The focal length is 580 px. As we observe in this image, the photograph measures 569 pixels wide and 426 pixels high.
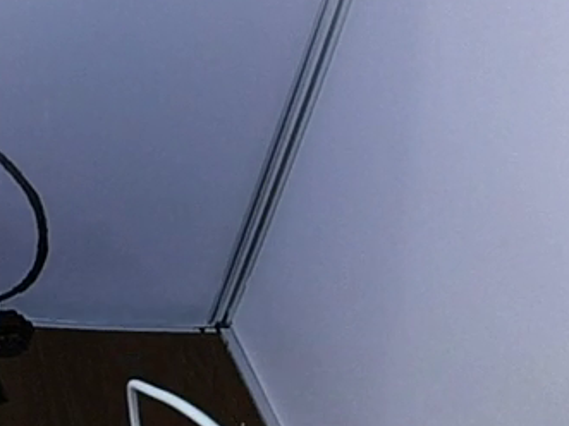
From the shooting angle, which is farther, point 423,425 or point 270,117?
point 270,117

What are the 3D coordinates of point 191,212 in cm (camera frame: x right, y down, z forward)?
(-14.2, -0.1, 88.7)

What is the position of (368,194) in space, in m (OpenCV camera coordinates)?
(0.105, -0.022, 0.726)

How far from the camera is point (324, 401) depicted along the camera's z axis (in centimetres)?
76.3

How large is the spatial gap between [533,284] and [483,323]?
70 mm

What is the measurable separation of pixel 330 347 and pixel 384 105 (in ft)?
1.055

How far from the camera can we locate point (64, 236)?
813 millimetres

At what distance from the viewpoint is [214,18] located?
0.736 metres

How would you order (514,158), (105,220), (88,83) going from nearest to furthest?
(514,158) → (88,83) → (105,220)

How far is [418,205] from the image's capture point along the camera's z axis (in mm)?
648

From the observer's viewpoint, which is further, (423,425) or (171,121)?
(171,121)

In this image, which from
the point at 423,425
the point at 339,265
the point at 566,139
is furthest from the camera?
the point at 339,265

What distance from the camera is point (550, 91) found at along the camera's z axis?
1.633 feet

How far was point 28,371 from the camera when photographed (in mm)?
726

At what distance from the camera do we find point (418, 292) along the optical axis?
2.091ft

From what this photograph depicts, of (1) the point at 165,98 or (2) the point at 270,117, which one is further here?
(2) the point at 270,117

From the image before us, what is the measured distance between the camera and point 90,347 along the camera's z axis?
0.816 meters

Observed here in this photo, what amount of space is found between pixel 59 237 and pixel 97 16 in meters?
0.331

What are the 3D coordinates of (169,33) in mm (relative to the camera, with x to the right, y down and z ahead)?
(-148, -233, 722)

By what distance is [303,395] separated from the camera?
80.5cm

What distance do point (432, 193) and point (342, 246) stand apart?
0.169 metres

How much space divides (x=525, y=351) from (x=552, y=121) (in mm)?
211

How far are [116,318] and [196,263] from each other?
159 millimetres
